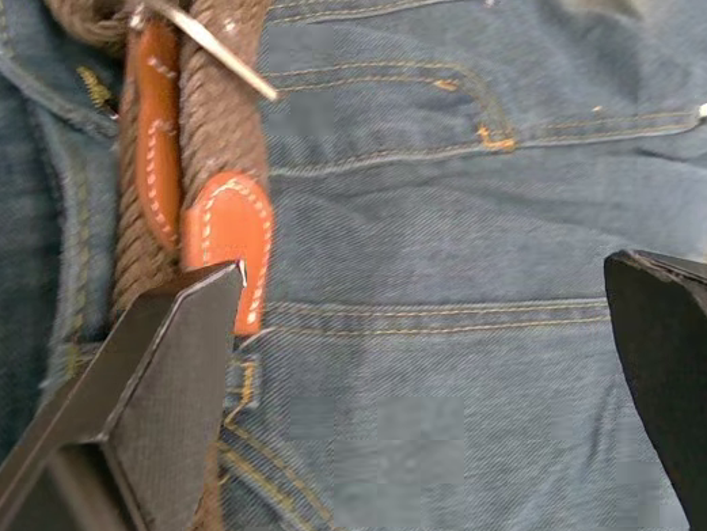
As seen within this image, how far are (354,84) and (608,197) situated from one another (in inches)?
4.64

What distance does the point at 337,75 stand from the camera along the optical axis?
0.647ft

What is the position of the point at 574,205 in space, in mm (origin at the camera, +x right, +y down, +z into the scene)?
(91, -25, 215)

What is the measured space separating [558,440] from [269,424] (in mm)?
99

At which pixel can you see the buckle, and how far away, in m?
[202, 33], 0.129 m

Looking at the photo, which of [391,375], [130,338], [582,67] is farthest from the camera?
[582,67]

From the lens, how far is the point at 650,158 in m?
0.24

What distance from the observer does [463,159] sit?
0.677 feet

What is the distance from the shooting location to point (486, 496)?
0.17 meters

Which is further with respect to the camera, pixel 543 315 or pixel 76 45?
pixel 543 315

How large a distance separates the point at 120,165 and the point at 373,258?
83 mm

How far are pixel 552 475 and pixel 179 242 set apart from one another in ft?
0.46

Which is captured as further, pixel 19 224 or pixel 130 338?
pixel 19 224

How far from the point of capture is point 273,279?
162 millimetres

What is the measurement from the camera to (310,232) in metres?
0.17

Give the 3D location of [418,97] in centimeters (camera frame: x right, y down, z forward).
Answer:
(2.6, -6.7, 20.9)

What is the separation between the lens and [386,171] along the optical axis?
19.1cm

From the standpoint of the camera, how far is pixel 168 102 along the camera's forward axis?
0.427 feet
